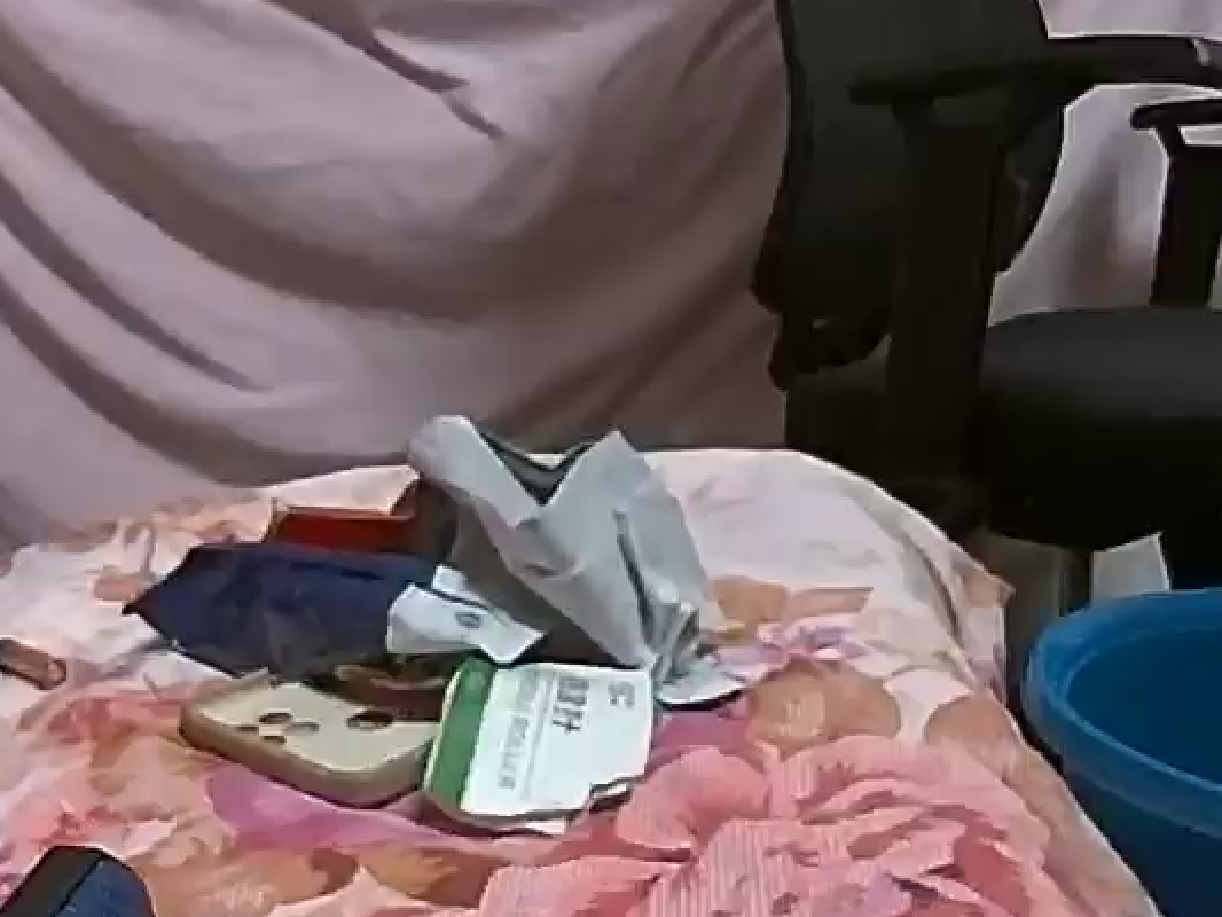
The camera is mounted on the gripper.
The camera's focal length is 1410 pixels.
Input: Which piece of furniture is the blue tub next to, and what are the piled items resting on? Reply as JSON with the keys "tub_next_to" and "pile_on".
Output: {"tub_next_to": "black office chair", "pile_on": "floral cloth"}
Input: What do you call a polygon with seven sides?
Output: A heptagon
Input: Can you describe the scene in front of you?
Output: I see a small pile of packets, crumpled wrapping and other odds and ends on a flowery cloth. A pale pinkish sheet hangs behind it. To the right are a black office chair and part of a blue tub.
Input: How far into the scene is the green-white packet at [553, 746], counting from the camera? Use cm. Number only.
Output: 32.4
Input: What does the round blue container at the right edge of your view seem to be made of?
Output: It seems to be made of plastic.
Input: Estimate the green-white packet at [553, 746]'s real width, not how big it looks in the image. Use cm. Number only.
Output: 5.1
